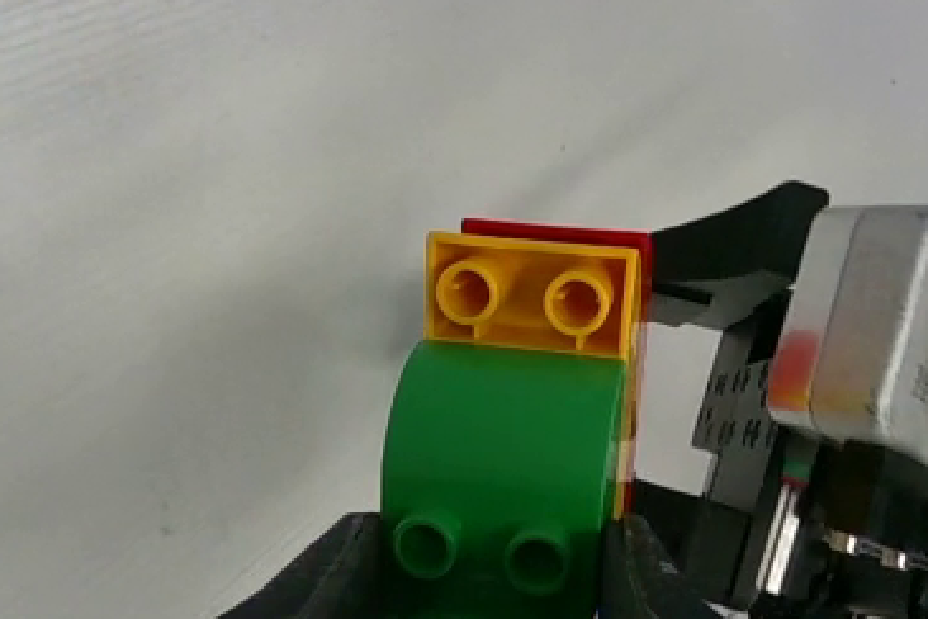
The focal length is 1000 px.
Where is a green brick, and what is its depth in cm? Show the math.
Location: (500, 442)
Edges: (383, 508), (599, 531)
Size in the image = √((599 - 383)² + (531 - 508)²) = 217 px
True size ≈ 3.0 cm
Distance = focal length × true size / size in the image = 1000 × 3.0 / 217 = 13.8 cm
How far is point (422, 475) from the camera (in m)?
0.138
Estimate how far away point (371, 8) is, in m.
0.302
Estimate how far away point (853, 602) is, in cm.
25.5
